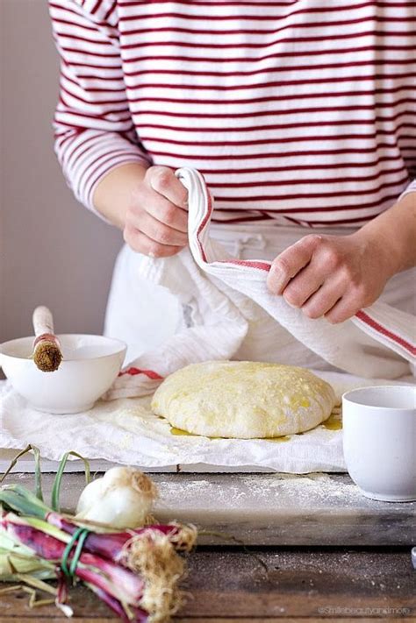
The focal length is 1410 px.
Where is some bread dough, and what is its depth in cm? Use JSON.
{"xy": [243, 399], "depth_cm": 161.8}
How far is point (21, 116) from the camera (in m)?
2.275
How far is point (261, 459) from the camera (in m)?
1.537
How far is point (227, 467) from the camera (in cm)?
153.6
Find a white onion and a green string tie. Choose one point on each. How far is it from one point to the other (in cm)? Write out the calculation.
White onion: pixel (118, 499), depth ≈ 131.6 cm
Green string tie: pixel (77, 552), depth ≈ 127.4 cm
Gap in the image plane ≈ 5.5 cm
Depth gap = 131.6 - 127.4 = 4.2 cm
Total distance = √(gap in the image plane² + depth gap²) = √(5.5² + 4.2²) = 6.9 cm
